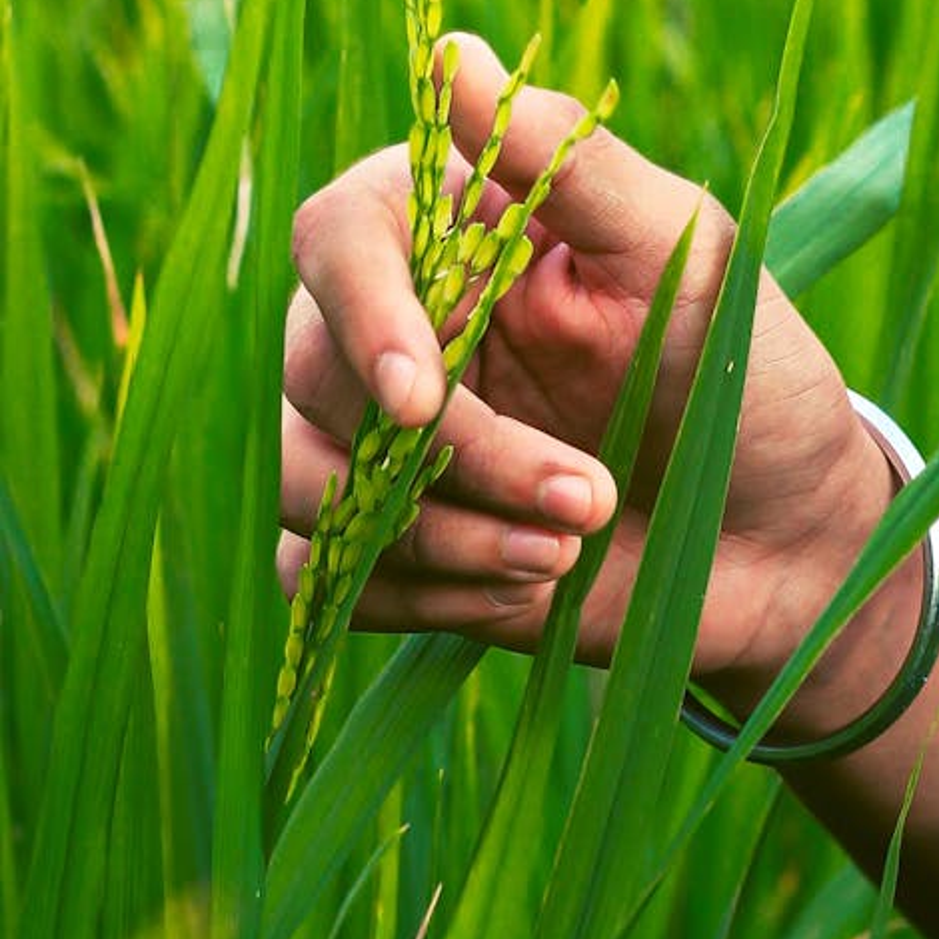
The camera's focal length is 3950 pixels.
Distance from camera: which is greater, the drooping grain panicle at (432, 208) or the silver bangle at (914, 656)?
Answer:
The silver bangle
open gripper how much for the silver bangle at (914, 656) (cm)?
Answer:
7.4 cm
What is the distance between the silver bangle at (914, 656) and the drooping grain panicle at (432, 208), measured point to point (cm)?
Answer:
25.1 cm
